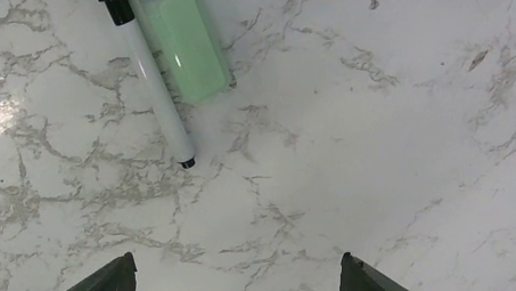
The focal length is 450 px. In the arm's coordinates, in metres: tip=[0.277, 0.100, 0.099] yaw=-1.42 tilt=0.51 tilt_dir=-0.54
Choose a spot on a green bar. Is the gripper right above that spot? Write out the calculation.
Green bar: pixel (181, 33)
Going straight down, the gripper lands at: (177, 169)
Gap right in the picture ≈ 0.002 m
Gap up in the picture ≈ 0.065 m
Picture right, in the arm's axes = (cos(yaw), sin(yaw)) = (cos(-1.42), sin(-1.42)) = (0.150, -0.989)
Picture up, in the arm's axes = (-sin(yaw), cos(yaw)) = (0.989, 0.150)
Move = gap right · picture right + gap up · picture up = 0.002 · (0.150, -0.989) + 0.065 · (0.989, 0.150) = (0.065, 0.008) m
Target = tip + move = (0.277, 0.100) + (0.065, 0.008) = (0.342, 0.108) m
Length of the move = √(0.065² + 0.008²) = 0.065 m
Lined up (within 0.02 m)? 0.065 ≥ 0.02, so no
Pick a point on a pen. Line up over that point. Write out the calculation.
Pen: pixel (146, 62)
Going straight down, the gripper lands at: (177, 169)
Gap right in the picture ≈ -0.011 m
Gap up in the picture ≈ 0.053 m
Picture right, in the arm's axes = (cos(yaw), sin(yaw)) = (cos(-1.42), sin(-1.42)) = (0.150, -0.989)
Picture up, in the arm's axes = (-sin(yaw), cos(yaw)) = (0.989, 0.150)
Move = gap right · picture right + gap up · picture up = -0.011 · (0.150, -0.989) + 0.053 · (0.989, 0.150) = (0.051, 0.019) m
Target = tip + move = (0.277, 0.100) + (0.051, 0.019) = (0.328, 0.119) m
Length of the move = √(0.051² + 0.019²) = 0.054 m
Lined up before moving (within 0.02 m)? 0.054 ≥ 0.02, so no
